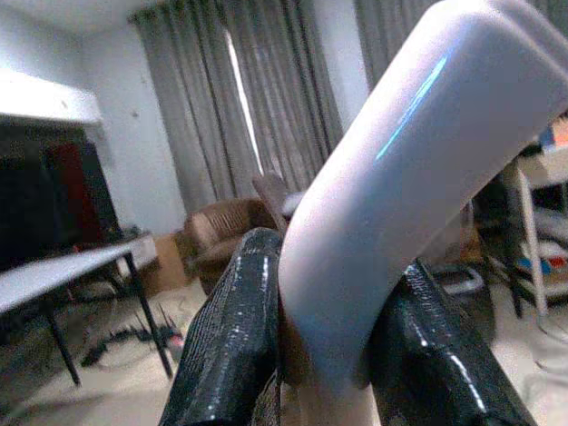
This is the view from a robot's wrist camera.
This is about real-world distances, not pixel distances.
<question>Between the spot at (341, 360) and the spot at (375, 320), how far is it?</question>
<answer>10 millimetres</answer>
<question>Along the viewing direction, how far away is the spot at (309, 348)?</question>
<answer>68 millimetres</answer>
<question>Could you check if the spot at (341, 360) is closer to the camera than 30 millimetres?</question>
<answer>no</answer>
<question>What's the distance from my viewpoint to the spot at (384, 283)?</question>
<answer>62 millimetres</answer>
